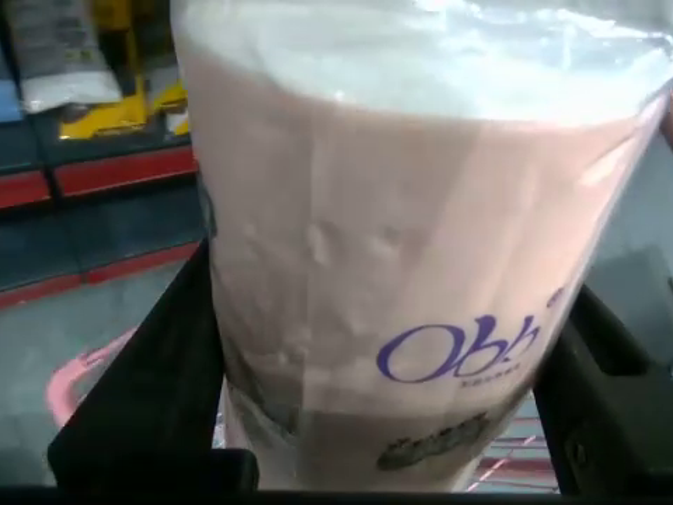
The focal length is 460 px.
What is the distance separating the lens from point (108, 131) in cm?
53.5

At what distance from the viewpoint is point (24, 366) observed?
0.834m

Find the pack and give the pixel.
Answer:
[418,240]

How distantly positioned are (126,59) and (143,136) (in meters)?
0.093

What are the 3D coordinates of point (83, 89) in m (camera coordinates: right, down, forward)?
(-0.284, -0.183, 0.507)

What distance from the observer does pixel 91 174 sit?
54.1 cm

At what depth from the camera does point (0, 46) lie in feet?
1.605

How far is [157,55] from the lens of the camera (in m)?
0.546

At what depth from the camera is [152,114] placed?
546 millimetres

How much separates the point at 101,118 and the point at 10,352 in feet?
1.831

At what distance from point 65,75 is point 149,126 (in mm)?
100

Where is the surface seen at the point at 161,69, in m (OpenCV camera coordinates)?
(-0.208, -0.218, 0.540)

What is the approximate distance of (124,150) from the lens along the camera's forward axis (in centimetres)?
55.0

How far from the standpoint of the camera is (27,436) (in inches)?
32.38

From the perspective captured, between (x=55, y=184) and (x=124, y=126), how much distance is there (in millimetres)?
103
